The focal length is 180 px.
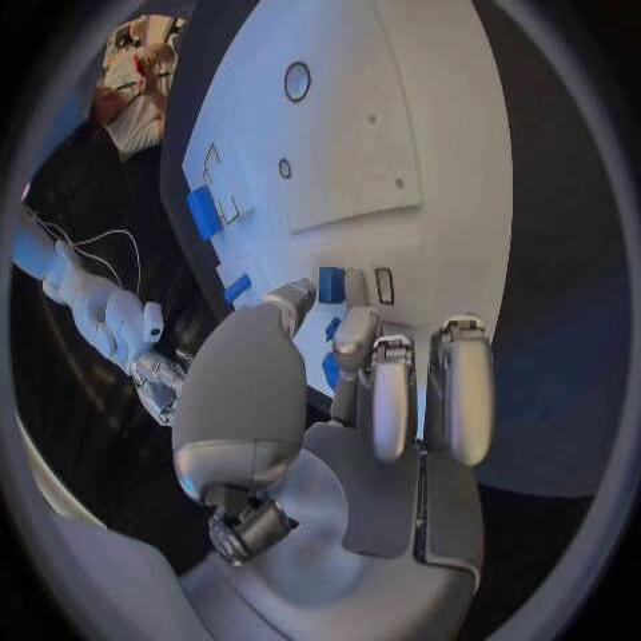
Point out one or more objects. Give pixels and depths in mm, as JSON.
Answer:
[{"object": "task board", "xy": [374, 135], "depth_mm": 73}]

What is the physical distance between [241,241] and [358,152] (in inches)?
7.40

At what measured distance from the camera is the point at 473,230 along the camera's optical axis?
71 mm

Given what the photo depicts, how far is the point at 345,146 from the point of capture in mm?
85

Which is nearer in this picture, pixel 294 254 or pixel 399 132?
pixel 399 132

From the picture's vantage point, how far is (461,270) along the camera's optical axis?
86 mm

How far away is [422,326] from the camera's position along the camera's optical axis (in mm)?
122

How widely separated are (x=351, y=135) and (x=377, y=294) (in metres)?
0.085

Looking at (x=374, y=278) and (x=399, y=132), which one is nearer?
(x=399, y=132)

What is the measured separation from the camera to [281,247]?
0.574 ft

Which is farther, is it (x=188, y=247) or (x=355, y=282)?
(x=188, y=247)

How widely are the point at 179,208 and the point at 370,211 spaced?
50.0 centimetres

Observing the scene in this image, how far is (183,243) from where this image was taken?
47.3cm

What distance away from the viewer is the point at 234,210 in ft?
0.520

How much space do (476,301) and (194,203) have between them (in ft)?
1.041

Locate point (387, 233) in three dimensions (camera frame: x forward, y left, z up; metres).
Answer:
(0.103, -0.041, 0.045)

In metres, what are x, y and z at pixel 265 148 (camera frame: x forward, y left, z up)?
(0.117, 0.047, 0.113)

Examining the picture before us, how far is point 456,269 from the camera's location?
8.8cm
